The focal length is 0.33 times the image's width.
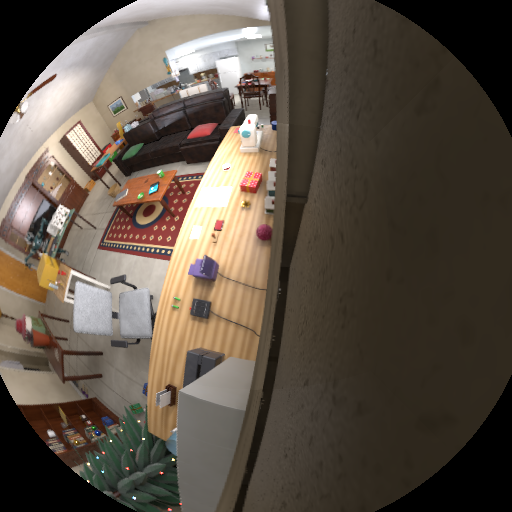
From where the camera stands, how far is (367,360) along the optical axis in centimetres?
11.8

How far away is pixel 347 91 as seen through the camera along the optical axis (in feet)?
0.509

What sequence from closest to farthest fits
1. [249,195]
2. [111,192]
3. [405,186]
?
1. [405,186]
2. [249,195]
3. [111,192]

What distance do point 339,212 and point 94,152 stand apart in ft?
20.729

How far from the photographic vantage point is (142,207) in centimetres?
236.2

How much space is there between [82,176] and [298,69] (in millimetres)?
6532

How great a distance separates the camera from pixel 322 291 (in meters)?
0.345

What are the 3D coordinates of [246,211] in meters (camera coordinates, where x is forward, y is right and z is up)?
(1.120, -0.064, 0.300)

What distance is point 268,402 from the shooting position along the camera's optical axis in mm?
1217

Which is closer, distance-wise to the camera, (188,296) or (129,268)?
(188,296)

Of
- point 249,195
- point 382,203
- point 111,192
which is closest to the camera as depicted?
point 382,203

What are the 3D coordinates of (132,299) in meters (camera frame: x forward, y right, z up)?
(1.264, -1.156, -0.407)

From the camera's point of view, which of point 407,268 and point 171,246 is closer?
point 407,268

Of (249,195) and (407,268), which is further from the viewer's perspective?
(249,195)

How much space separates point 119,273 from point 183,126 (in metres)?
2.778

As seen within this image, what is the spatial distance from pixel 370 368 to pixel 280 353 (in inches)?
54.60

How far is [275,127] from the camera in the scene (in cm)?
150.5

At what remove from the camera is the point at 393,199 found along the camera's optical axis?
0.110m

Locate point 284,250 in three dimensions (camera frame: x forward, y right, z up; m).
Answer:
(1.365, 0.231, 0.045)

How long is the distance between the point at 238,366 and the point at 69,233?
569.4 centimetres

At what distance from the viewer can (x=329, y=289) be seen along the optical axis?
11.65 inches

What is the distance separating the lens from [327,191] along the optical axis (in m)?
0.360

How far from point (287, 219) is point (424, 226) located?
2.988 feet
